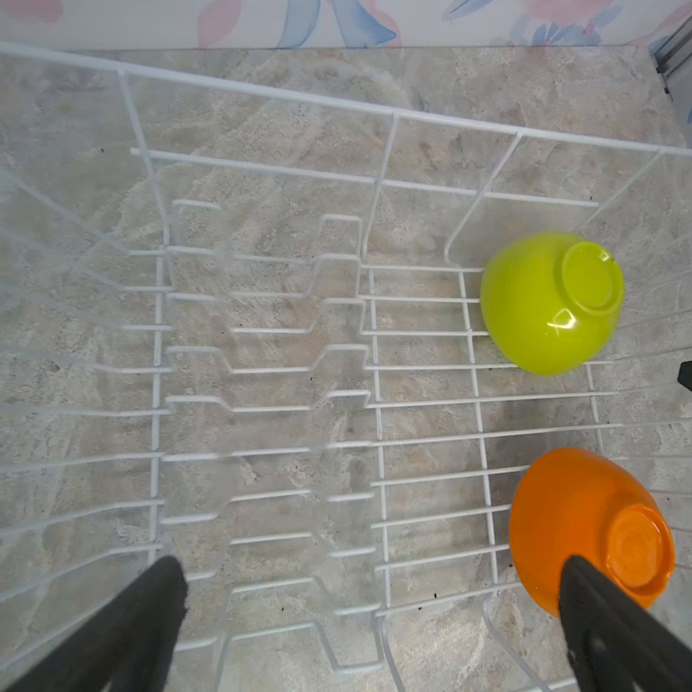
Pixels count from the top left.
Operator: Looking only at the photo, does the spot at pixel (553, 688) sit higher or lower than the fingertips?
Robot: In the photo, the spot at pixel (553, 688) appears lower than the fingertips.
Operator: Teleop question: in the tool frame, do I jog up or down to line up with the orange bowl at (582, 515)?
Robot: It's down in the gripper's frame.
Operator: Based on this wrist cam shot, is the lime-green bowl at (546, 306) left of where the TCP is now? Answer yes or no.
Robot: no
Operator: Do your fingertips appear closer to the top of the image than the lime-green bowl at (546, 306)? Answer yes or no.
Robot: No.
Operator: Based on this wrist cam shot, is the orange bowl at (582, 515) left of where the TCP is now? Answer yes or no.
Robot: no
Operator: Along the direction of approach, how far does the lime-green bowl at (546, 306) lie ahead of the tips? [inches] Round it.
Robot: 7 in along the approach axis.
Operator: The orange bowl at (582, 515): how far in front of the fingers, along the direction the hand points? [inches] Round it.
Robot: Still 4 in.
